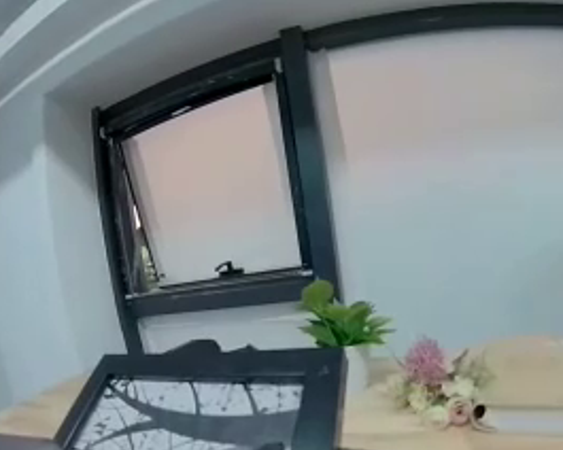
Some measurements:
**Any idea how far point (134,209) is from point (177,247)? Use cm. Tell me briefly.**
The direct distance between point (134,209) and point (177,247) works out to 27.1 cm.

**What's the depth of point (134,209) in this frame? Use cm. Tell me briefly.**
The depth of point (134,209) is 141.9 cm.

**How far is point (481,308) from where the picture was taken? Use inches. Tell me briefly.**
In this image, the depth of point (481,308) is roughly 35.9 in.

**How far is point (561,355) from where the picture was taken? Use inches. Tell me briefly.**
The estimated depth of point (561,355) from the camera is 16.8 in.

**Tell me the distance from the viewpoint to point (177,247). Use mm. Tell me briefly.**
In camera coordinates, point (177,247) has a depth of 1379 mm.

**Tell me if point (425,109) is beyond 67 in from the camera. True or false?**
False

